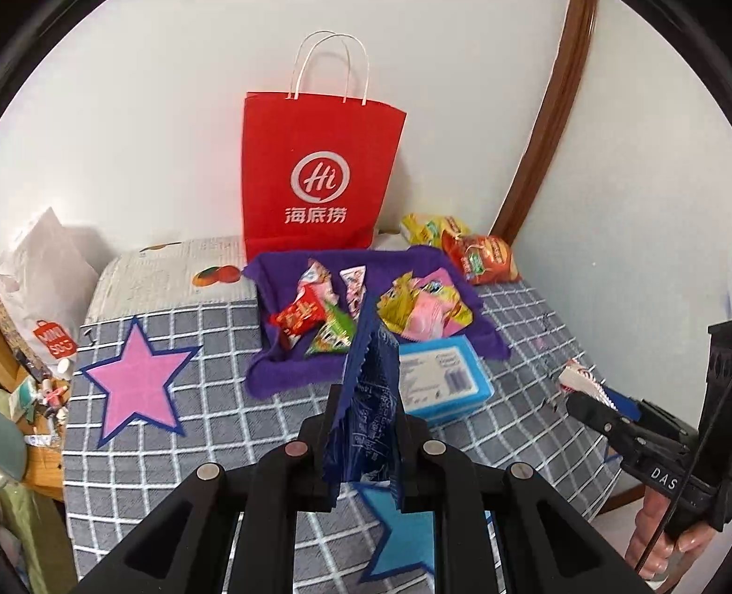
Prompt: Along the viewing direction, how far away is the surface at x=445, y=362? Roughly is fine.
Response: about 0.31 meters

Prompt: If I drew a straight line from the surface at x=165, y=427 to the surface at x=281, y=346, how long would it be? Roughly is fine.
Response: about 0.17 meters

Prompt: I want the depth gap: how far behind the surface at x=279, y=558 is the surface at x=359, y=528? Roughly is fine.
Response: about 0.17 meters

